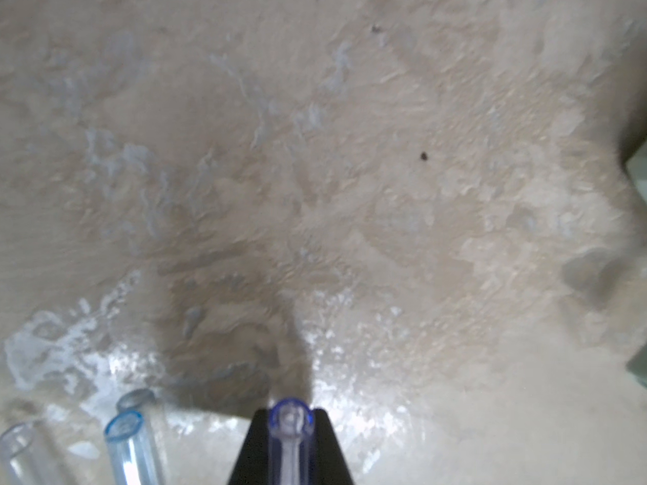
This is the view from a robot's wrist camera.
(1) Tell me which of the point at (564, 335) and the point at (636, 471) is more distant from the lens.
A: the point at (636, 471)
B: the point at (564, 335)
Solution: A
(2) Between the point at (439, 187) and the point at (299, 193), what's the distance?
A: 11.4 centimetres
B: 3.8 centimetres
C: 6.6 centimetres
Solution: B
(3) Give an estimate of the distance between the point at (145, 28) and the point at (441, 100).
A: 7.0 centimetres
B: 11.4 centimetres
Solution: A
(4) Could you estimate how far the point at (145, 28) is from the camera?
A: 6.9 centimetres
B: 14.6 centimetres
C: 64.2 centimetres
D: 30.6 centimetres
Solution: A
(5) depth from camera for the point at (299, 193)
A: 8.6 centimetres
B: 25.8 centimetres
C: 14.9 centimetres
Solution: A
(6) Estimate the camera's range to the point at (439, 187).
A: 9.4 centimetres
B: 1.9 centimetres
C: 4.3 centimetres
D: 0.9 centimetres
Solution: A
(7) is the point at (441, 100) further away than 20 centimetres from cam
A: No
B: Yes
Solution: A
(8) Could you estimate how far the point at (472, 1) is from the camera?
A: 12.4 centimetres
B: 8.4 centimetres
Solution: B
